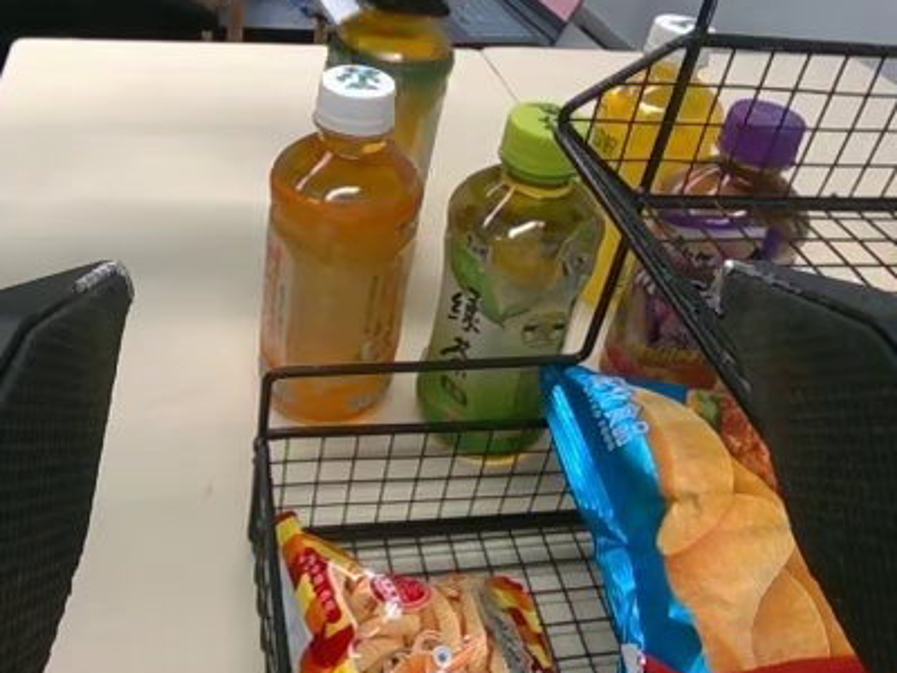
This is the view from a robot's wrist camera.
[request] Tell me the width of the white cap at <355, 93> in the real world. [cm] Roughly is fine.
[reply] 3 cm
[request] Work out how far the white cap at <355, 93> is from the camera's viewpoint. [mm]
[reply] 315 mm
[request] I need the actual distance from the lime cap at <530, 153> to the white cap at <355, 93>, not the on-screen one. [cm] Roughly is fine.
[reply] 7 cm
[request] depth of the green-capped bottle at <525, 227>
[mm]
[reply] 320 mm
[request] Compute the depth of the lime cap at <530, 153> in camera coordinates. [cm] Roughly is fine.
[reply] 31 cm
